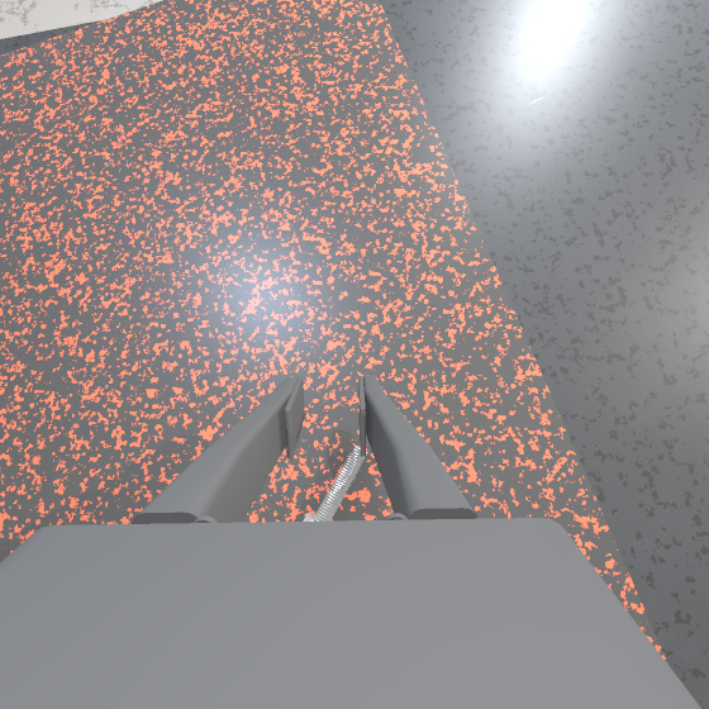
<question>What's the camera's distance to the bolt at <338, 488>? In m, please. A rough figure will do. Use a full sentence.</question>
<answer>The depth of the bolt at <338, 488> is 0.18 m.</answer>
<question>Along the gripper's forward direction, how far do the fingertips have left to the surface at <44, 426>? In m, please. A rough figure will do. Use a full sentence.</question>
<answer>Depth-wise, along the approach, the surface at <44, 426> lies in front of the fingers by 0.04 m.</answer>
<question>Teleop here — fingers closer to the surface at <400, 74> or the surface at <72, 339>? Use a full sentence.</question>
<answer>Comparing the surface at <400, 74> with the surface at <72, 339>, the fingertips are nearer to the surface at <72, 339>.</answer>
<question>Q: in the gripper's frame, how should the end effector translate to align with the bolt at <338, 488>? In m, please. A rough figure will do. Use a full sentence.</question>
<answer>To line the gripper up with the bolt at <338, 488>, it should move 0.00 m to the right and 0.05 m down.</answer>
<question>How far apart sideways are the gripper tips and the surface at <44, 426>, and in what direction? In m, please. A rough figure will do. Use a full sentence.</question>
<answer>The left/right displacement of the surface at <44, 426> relative to the tool tip is 0.16 m to the left.</answer>
